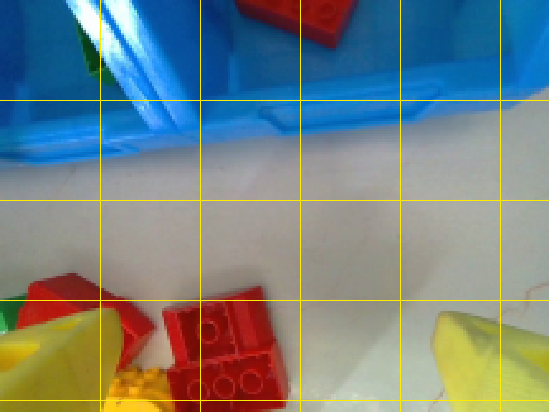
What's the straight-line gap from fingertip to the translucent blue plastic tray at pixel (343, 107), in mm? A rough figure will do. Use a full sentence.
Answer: The gap between the jaw tips and the translucent blue plastic tray at pixel (343, 107) is about 99 mm.
